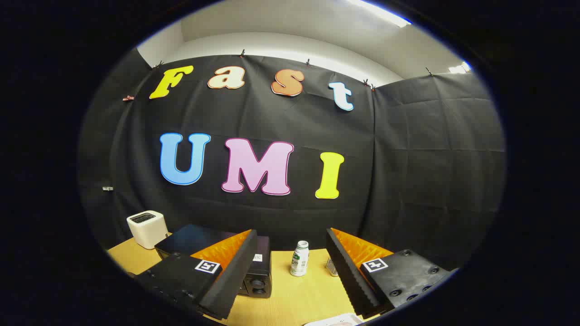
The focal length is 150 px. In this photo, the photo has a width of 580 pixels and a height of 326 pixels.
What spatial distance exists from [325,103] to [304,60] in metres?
0.534

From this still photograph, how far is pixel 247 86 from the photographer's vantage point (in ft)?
2.431

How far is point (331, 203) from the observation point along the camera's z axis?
2.846ft

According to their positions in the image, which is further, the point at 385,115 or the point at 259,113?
the point at 385,115

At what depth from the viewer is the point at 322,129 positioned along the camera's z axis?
0.872 m

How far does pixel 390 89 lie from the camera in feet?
2.895

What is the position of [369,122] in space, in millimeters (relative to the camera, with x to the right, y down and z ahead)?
(582, -417, 993)

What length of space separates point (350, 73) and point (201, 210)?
5.485 ft

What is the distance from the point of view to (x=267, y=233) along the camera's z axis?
0.750 metres

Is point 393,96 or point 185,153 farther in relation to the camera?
point 393,96

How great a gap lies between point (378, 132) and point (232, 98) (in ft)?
3.472

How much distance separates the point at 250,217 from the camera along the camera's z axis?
0.732 m

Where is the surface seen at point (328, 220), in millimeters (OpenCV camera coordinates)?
(211, 366, 856)

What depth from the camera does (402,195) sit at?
77.0 centimetres

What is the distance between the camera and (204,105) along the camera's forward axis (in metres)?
0.669

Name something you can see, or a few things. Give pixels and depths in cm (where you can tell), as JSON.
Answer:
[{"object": "black toaster oven", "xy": [259, 271], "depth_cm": 25.3}, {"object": "wooden table", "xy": [299, 294]}, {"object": "white slot toaster", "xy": [147, 228]}, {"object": "small jar", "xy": [331, 267]}, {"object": "white plate", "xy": [333, 320]}, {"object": "small white bottle", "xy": [299, 258], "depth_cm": 41.8}]

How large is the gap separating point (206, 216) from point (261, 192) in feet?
1.155

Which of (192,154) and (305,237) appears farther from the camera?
(305,237)
